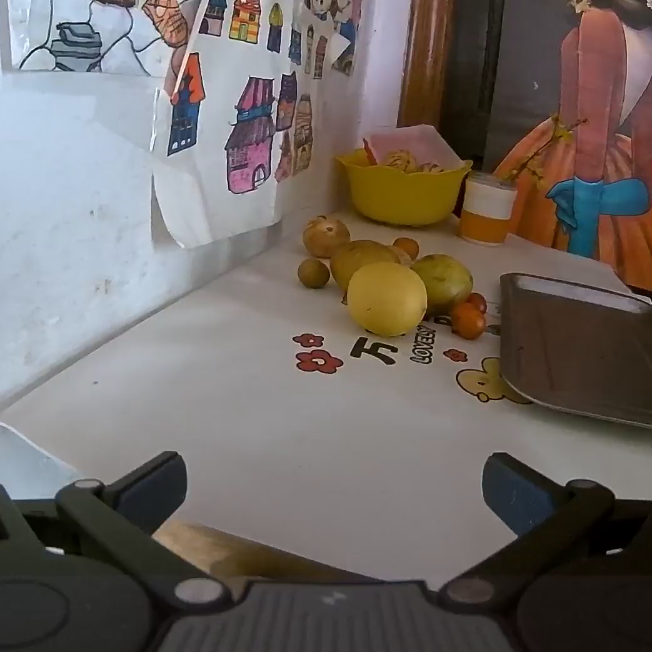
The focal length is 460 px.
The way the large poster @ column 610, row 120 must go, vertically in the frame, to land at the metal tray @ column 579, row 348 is down.
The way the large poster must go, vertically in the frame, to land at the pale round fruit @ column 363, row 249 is down.
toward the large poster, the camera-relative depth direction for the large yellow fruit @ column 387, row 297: farther
